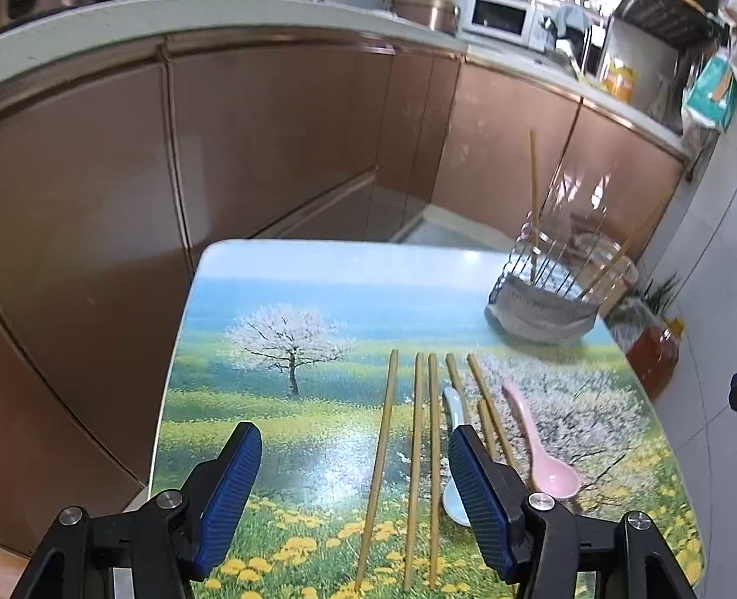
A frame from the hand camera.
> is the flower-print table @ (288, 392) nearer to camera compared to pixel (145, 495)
Yes
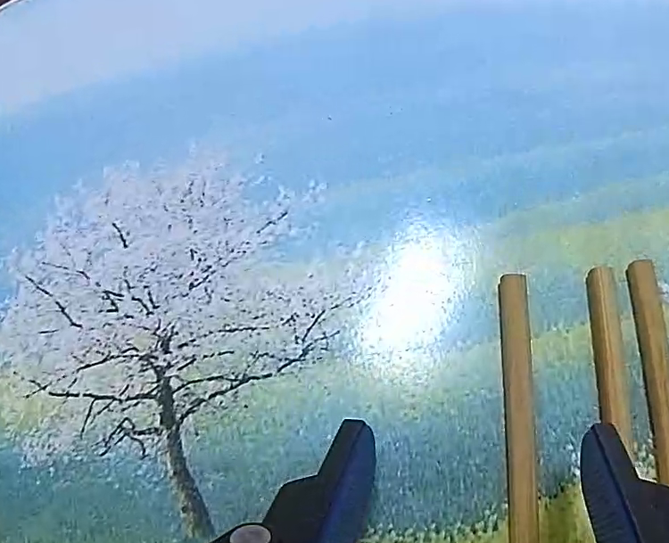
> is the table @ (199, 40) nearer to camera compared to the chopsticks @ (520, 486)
No
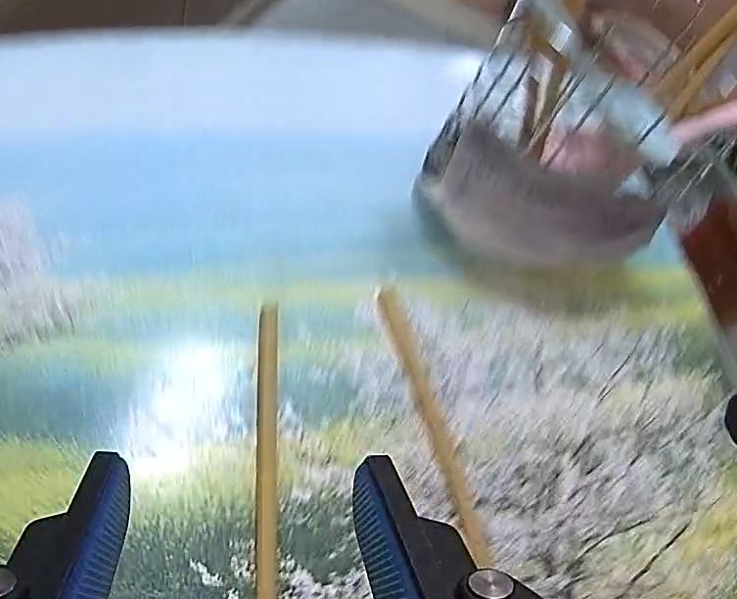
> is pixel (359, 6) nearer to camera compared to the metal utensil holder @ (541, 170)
No
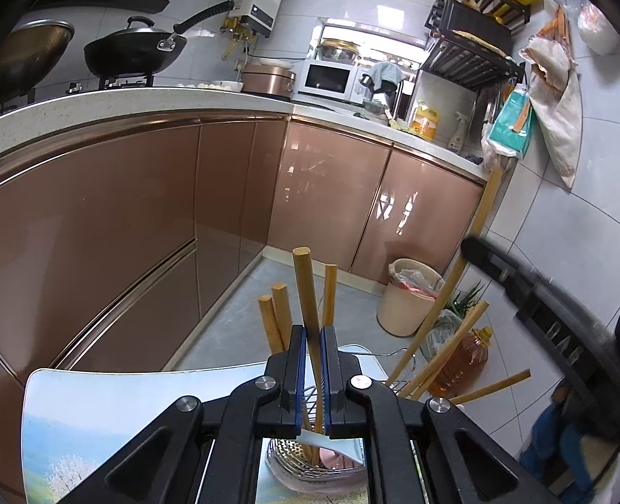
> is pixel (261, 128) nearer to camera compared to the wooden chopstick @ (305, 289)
No
